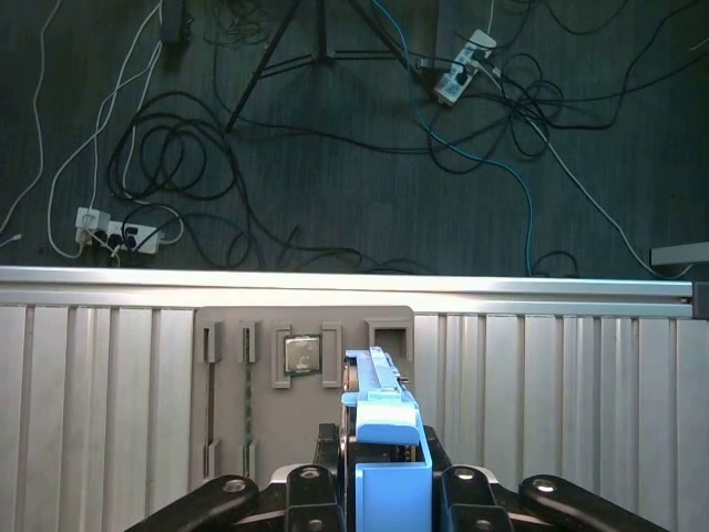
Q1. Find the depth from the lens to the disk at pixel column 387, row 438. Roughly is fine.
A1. Approximately 0.13 metres

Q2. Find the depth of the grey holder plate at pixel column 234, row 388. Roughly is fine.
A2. Approximately 0.41 metres

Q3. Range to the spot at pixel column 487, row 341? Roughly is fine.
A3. Approximately 0.43 metres

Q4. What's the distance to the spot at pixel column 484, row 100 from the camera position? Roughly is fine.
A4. Approximately 1.30 metres

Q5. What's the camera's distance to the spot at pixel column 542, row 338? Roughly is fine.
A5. Approximately 0.44 metres

